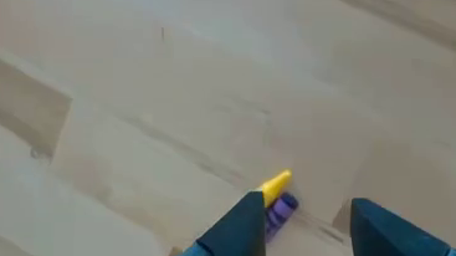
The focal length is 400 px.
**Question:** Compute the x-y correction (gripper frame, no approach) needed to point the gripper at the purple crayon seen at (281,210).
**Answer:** 1.0 cm to the left, then 2.5 cm down

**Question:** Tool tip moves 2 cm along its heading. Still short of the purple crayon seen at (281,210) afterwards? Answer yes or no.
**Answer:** yes

